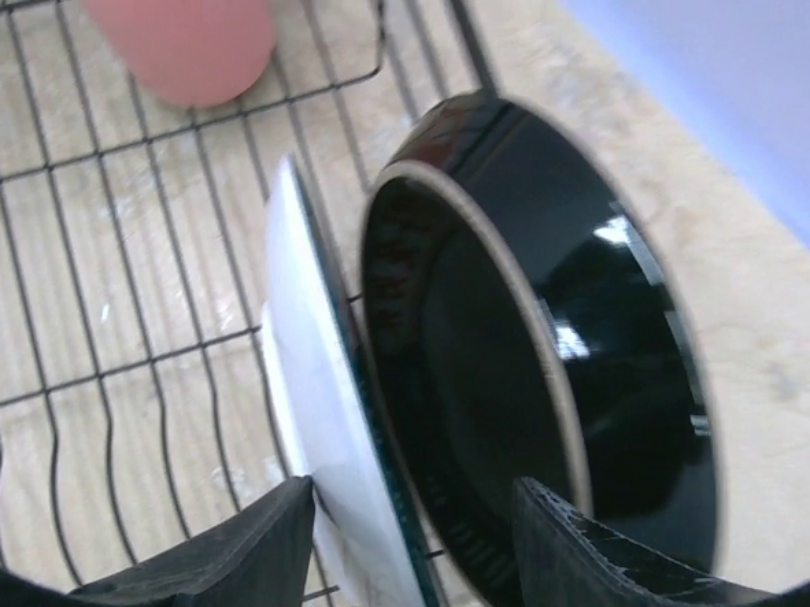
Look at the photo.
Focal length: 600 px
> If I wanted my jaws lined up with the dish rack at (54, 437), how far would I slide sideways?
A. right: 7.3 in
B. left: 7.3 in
B
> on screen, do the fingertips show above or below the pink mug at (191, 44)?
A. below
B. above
A
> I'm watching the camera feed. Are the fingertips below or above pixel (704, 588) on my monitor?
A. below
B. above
B
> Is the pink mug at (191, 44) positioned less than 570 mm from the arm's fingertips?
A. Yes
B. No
A
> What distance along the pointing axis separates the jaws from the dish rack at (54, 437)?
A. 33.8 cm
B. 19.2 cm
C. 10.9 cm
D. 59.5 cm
C
